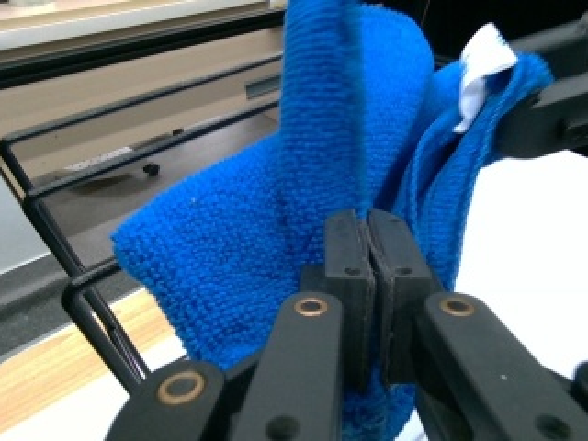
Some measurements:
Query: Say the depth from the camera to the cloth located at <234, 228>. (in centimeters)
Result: 13.2 centimeters
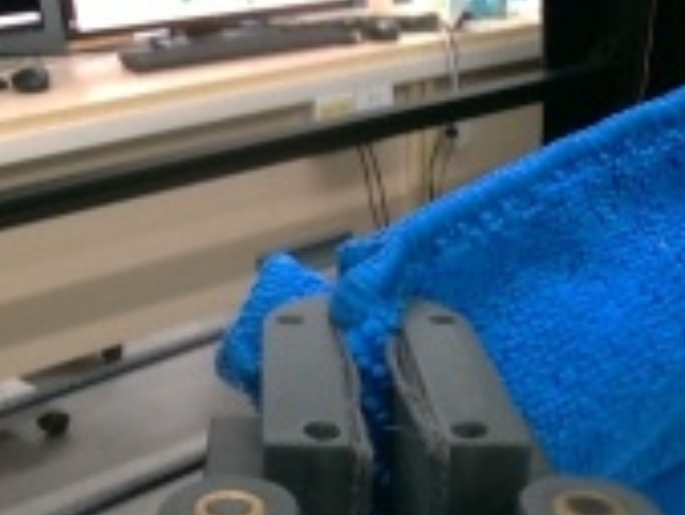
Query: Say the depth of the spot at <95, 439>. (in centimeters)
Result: 172.1 centimeters
